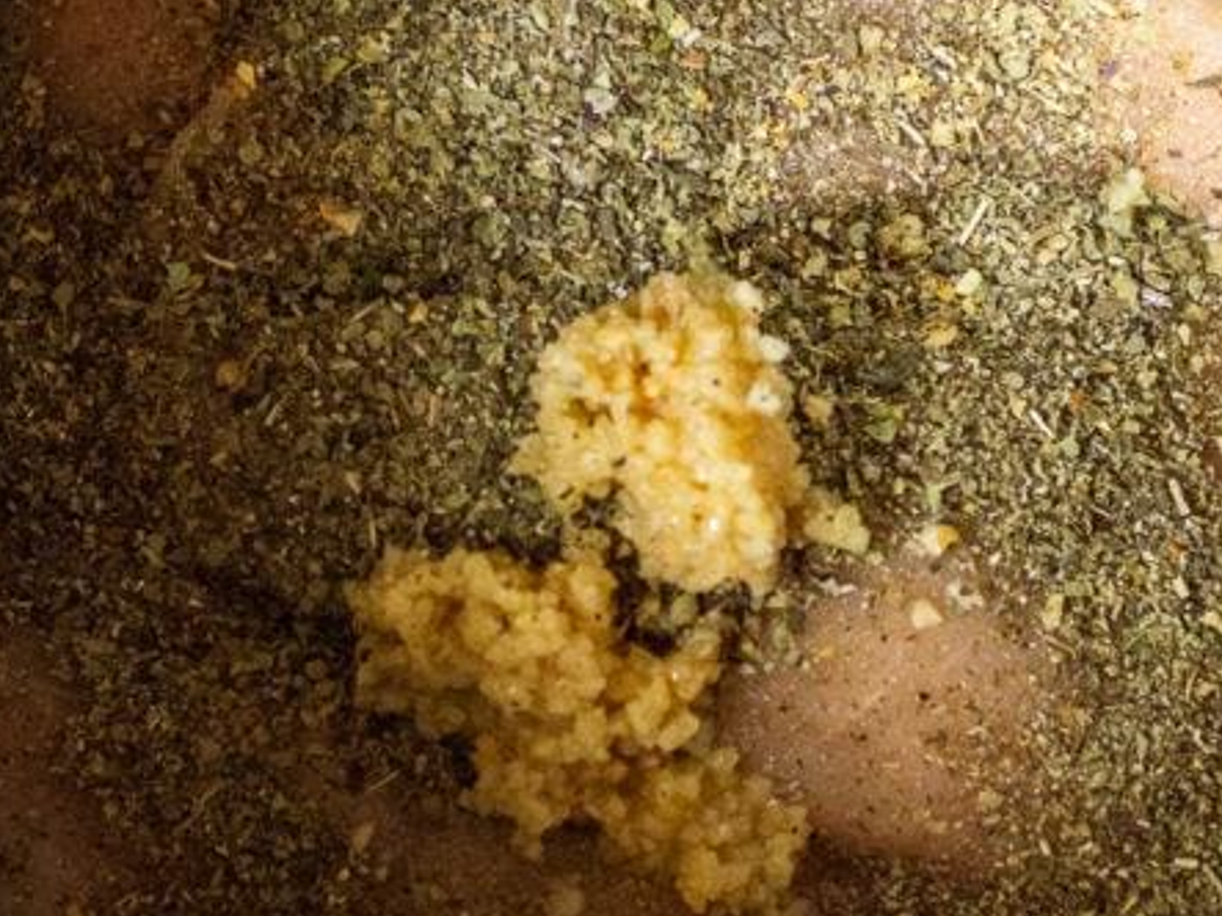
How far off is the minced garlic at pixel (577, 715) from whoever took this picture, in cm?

39.7 centimeters

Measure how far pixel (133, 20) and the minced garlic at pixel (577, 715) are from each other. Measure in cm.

10.8 centimeters

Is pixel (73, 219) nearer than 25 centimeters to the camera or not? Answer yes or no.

no

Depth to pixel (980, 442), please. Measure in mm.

413 millimeters

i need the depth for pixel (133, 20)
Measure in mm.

412 millimeters

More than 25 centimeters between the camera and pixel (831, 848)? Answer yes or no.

yes

